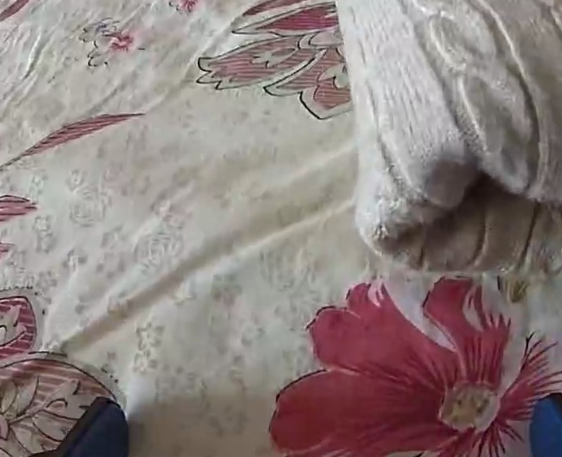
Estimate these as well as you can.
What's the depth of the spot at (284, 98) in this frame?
15.8 cm.
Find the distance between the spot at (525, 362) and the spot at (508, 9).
8.2 cm.
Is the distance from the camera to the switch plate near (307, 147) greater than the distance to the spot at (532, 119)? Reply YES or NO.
Not in view.
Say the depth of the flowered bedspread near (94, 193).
14.8 cm.
